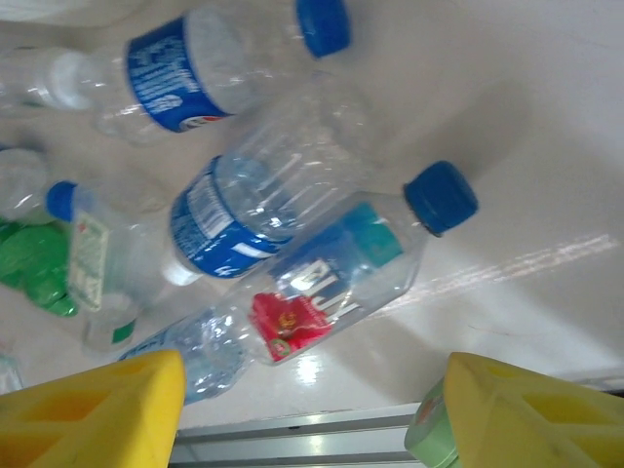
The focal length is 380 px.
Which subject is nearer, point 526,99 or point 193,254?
point 526,99

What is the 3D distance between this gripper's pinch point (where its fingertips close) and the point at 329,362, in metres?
0.19

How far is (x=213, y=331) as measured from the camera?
26.8cm

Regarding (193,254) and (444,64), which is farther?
(193,254)

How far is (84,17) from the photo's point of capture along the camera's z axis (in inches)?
9.36

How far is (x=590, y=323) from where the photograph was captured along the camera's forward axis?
19.8 centimetres

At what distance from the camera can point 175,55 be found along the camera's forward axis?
0.613 feet

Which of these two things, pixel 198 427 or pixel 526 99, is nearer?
pixel 526 99

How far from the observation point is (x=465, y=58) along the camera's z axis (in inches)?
7.30

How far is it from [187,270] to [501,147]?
19.3 cm

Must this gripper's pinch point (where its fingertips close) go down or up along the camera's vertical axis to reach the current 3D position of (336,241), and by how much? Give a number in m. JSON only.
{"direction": "up", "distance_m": 0.030}

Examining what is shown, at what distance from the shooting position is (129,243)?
0.24 meters

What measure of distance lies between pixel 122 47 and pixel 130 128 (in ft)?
0.15

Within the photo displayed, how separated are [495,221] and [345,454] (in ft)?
0.71

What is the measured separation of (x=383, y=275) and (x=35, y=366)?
48.8 centimetres

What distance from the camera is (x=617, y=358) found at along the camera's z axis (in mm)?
197

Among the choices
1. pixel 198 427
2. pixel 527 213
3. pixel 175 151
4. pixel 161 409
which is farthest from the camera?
pixel 198 427

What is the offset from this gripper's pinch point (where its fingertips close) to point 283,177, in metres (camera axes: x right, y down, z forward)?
(-0.015, -0.061, 0.096)

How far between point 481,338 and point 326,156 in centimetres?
14.1

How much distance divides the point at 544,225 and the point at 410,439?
0.14 meters

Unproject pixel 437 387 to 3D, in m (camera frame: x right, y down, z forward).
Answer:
(0.078, 0.094, 0.234)

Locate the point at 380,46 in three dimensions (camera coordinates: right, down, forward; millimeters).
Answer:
(37, -98, 199)

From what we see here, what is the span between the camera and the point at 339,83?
205mm

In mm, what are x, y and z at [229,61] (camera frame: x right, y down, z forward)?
(-40, -85, 188)

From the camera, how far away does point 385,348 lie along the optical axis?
25.3 centimetres

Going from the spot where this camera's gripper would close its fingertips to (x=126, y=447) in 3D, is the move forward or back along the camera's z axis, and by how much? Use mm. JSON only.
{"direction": "back", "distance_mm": 27}

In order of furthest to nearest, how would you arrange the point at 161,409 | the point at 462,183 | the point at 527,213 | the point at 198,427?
the point at 198,427, the point at 527,213, the point at 462,183, the point at 161,409
